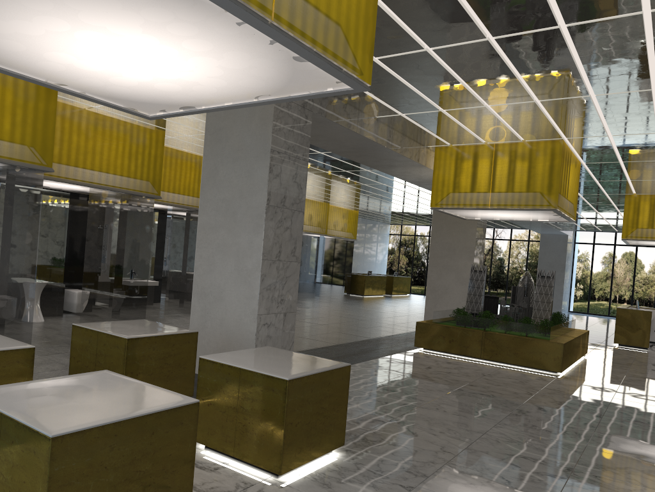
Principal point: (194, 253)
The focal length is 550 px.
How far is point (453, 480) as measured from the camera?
6.44 metres

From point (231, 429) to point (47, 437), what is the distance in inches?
124

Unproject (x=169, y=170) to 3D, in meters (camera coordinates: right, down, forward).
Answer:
(-0.88, -2.90, 18.95)

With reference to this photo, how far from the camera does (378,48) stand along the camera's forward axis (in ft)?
28.7

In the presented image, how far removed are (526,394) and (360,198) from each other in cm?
2003

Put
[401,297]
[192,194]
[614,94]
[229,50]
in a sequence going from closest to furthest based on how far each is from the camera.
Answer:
1. [229,50]
2. [614,94]
3. [192,194]
4. [401,297]

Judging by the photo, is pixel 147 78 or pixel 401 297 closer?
pixel 147 78

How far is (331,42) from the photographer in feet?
15.2

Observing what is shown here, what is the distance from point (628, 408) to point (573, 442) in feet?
12.6

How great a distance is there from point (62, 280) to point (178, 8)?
1380cm

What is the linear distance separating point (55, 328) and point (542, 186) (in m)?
13.1

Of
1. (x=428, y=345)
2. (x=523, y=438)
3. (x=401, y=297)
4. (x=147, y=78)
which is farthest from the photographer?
(x=401, y=297)

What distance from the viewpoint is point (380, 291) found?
132 ft

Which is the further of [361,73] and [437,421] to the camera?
[437,421]

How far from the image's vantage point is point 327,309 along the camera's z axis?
86.5ft

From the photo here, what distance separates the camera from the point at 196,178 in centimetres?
2004

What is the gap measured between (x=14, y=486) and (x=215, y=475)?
8.85 feet

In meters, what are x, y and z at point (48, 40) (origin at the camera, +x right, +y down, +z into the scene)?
(-1.24, -1.83, 4.66)

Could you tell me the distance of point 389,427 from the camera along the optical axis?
829 cm

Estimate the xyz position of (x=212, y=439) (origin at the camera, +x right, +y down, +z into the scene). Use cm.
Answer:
(21, 222, 655)

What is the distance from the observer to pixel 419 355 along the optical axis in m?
15.2

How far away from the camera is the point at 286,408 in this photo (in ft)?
19.4

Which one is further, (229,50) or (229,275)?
(229,275)
